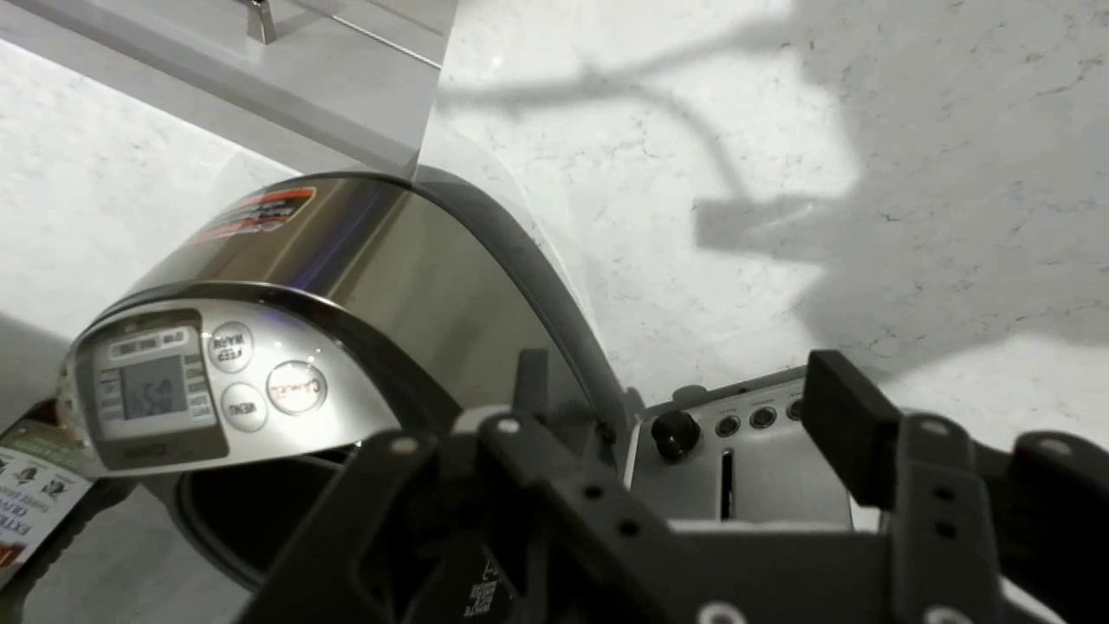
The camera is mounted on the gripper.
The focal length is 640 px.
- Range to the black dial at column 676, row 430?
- 391 mm
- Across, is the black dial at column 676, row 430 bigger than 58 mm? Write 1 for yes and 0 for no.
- 0
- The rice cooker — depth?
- 253 mm
